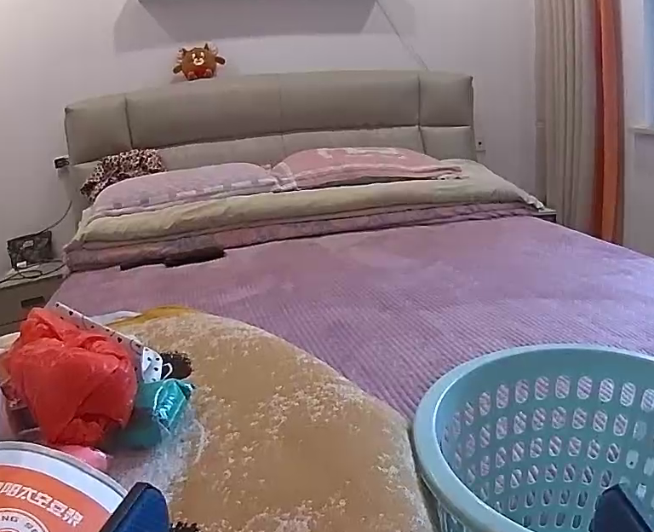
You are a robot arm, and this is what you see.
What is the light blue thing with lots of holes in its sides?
It is a plastic basket.

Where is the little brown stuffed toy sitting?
It is on top of the bed's headboard.

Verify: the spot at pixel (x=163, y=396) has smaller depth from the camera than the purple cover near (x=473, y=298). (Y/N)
Y

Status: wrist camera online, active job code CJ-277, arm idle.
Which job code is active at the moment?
CJ-277

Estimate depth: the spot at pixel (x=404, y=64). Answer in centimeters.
It's roughly 248.5 cm from the lens.

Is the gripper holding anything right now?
No, nothing

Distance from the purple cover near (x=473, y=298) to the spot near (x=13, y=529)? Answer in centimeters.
It comes to 98.8 cm.

